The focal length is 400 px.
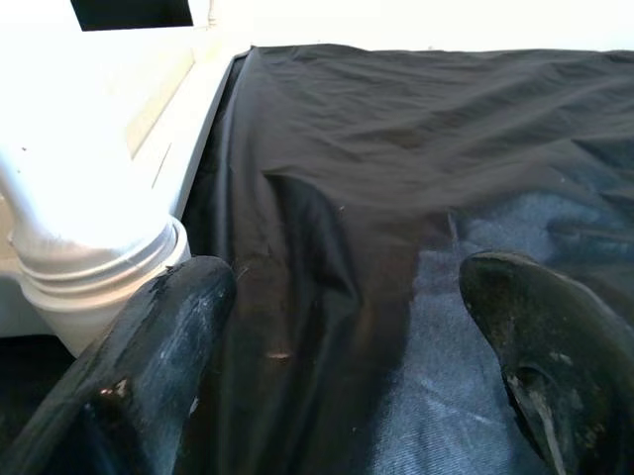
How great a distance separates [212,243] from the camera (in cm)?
21.4

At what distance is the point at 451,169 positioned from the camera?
10.74 inches

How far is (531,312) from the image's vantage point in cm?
7.4

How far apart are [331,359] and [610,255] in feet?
0.48

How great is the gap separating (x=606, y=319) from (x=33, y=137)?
126 mm

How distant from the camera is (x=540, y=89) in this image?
16.25 inches

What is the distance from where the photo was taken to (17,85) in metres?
0.09

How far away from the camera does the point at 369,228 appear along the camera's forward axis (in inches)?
8.06

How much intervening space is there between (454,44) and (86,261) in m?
0.56

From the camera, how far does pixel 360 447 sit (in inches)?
4.96

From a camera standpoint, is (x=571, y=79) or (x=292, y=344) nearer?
(x=292, y=344)

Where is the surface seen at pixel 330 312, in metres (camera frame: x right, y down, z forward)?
(0.006, 0.035, 0.175)

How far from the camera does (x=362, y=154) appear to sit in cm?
30.1

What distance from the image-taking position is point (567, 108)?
0.37m

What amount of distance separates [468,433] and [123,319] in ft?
0.37

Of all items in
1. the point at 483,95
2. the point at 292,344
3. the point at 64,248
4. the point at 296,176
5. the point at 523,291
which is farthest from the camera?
the point at 483,95

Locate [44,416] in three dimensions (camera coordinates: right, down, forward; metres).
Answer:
(-0.038, 0.026, 0.056)

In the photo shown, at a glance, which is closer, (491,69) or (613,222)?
(613,222)

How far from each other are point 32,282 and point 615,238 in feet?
0.81

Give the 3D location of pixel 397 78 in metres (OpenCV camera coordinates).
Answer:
(0.096, -0.178, 0.468)

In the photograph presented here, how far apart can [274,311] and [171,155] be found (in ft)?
0.42

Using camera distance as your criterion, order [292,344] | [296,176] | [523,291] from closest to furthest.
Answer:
1. [523,291]
2. [292,344]
3. [296,176]

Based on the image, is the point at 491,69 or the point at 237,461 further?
the point at 491,69
